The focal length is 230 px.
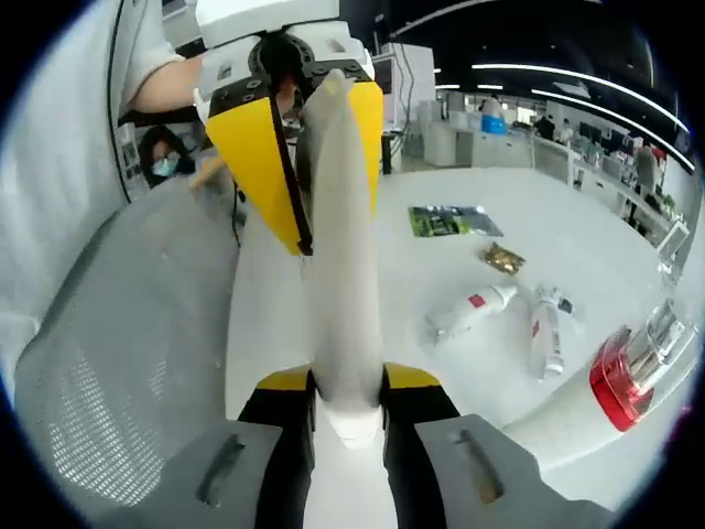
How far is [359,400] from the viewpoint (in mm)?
89

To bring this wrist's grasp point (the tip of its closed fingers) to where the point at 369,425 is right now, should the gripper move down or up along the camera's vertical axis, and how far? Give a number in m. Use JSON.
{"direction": "down", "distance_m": 0.025}

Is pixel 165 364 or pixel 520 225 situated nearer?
pixel 165 364

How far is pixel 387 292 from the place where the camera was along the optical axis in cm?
26.1

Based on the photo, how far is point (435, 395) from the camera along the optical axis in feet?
0.253

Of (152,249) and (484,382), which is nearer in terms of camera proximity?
(484,382)

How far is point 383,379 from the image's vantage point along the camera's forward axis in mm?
96

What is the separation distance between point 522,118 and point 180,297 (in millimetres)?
5888

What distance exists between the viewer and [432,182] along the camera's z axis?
571mm

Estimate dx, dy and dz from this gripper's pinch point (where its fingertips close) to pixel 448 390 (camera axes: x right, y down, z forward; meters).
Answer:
(0.070, 0.047, 0.031)

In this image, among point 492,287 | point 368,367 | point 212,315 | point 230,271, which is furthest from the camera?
point 230,271

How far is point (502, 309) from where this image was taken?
0.199m

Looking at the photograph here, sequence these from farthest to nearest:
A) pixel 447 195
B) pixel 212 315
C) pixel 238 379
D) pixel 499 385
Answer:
1. pixel 447 195
2. pixel 212 315
3. pixel 238 379
4. pixel 499 385

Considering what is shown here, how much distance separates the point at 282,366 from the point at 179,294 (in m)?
0.160

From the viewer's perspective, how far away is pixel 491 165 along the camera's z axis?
219.2cm

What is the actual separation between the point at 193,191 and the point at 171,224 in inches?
3.64

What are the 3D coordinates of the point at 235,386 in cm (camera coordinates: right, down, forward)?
(-10.4, 11.1, 17.5)

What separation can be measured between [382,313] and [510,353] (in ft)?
0.458

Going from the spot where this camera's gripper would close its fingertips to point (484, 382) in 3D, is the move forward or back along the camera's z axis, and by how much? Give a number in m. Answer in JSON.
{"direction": "forward", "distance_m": 0.029}

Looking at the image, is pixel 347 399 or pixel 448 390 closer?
pixel 347 399

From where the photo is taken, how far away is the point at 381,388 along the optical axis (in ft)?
0.306

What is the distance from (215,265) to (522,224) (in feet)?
1.818

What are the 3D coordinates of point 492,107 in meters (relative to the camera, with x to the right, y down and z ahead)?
(2.233, -2.449, 2.489)

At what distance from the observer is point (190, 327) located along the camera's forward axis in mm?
219

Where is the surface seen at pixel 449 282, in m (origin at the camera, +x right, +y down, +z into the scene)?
(0.121, 0.021, 0.262)

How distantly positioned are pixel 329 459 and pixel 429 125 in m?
4.064

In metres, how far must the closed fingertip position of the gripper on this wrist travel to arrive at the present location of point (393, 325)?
0.100
